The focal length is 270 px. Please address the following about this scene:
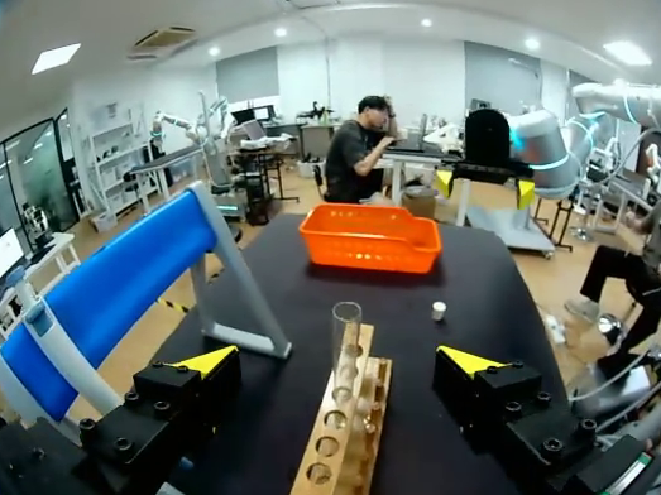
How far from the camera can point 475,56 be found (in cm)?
357.8

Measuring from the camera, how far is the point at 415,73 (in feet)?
13.512

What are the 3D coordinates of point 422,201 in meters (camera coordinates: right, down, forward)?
(0.842, -0.425, 2.334)

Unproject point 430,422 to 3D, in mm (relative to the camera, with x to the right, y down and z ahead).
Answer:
(128, 226, 276)

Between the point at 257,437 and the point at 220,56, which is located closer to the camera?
the point at 257,437

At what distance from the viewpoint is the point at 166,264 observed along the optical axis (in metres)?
0.221

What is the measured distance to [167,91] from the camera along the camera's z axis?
388.2 cm

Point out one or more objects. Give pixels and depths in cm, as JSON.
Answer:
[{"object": "rack", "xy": [329, 480], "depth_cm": 16.8}]

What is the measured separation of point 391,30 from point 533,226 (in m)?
4.112

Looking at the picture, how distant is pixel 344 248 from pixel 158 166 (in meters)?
2.847

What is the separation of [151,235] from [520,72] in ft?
20.036

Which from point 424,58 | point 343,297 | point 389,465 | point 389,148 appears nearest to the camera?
point 389,465

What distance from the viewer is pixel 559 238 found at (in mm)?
2086

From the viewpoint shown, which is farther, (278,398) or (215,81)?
(215,81)

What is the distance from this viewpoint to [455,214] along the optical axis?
270.6 centimetres

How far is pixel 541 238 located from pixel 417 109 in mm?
3654

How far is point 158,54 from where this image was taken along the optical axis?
9.567ft

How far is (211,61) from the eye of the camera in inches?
176.98
